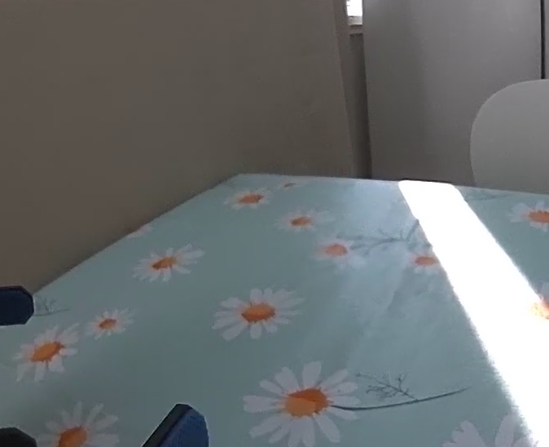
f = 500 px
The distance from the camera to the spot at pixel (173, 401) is 0.260 meters.
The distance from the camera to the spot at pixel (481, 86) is 1.105 meters.
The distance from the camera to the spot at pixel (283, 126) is 0.737 meters.
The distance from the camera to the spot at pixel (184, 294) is 0.373 meters.
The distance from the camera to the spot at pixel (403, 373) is 0.247 meters.
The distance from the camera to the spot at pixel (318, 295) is 0.338 meters.
